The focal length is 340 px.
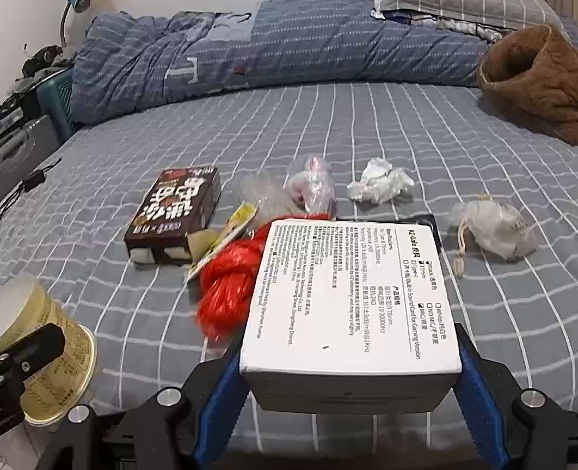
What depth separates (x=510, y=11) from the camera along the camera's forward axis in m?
0.716

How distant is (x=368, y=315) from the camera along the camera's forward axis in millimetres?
103

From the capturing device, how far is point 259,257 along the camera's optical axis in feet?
0.954

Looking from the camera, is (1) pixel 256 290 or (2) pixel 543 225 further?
(2) pixel 543 225

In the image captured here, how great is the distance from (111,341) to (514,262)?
443 millimetres

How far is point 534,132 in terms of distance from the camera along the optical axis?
55.5 cm

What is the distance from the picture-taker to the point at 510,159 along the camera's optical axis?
463 millimetres

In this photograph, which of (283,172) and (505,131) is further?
(505,131)

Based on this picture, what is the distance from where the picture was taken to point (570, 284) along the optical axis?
0.841 feet

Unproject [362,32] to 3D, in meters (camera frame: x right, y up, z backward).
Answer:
(0.184, 0.588, -0.831)

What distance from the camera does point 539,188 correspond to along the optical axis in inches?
15.37

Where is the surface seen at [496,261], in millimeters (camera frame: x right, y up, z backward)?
(221, -28, -310)

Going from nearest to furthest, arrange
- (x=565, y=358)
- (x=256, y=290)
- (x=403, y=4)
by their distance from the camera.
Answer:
(x=256, y=290) < (x=565, y=358) < (x=403, y=4)

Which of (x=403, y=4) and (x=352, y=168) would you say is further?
(x=403, y=4)

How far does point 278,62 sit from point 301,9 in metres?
0.199

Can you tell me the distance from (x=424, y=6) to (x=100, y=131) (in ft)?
3.666

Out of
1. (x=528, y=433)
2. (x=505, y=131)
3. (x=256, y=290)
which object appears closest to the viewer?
(x=528, y=433)

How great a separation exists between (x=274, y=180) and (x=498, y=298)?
297 mm

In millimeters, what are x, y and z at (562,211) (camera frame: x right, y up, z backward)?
(364, 37, -342)

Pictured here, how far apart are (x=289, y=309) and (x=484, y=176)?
1.483 feet

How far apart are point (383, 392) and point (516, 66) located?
812 millimetres

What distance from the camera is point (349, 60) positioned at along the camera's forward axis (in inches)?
34.37

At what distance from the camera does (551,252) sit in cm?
29.9
